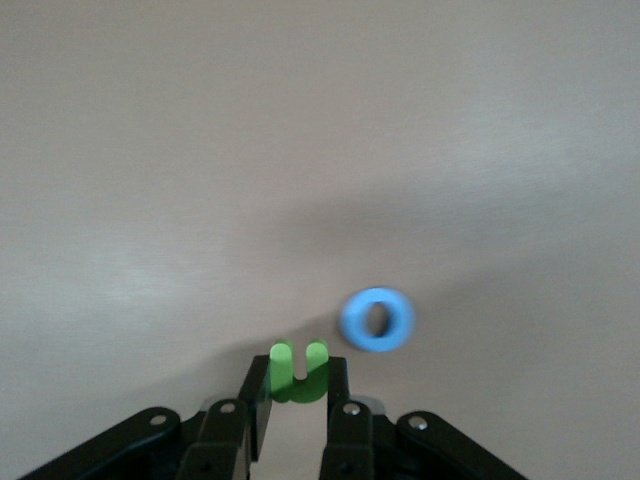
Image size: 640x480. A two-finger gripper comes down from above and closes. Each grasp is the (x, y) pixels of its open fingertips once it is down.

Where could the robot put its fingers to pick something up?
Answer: [[344, 360], [408, 274]]

